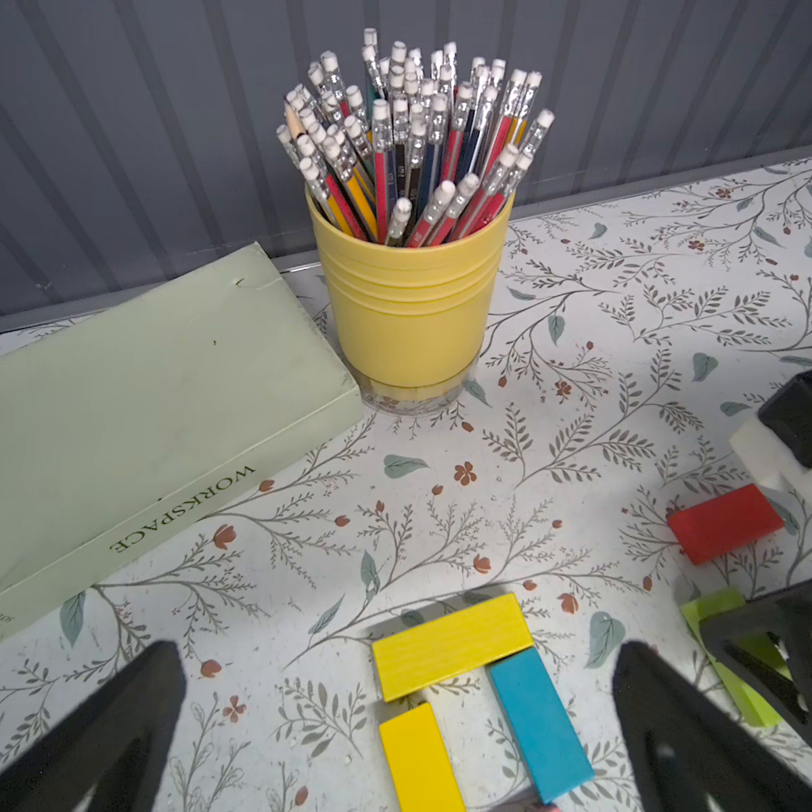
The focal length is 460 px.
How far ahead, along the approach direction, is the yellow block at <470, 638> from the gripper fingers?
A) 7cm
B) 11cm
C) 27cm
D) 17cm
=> B
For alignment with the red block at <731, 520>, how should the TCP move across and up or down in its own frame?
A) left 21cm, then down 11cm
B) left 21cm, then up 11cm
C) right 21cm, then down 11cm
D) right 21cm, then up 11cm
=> C
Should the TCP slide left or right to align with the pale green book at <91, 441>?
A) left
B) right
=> A
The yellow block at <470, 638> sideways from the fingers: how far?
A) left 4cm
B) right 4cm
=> B
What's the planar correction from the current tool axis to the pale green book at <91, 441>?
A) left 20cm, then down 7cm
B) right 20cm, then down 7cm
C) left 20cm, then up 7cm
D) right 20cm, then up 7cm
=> A
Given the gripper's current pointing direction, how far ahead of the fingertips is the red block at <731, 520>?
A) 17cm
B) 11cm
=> A
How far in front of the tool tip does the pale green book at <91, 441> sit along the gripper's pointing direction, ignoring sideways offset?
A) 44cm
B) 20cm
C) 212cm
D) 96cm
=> B
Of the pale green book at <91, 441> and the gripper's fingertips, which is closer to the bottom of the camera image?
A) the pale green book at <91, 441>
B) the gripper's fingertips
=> B
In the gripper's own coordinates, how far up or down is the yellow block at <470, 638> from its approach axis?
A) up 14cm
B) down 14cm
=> B
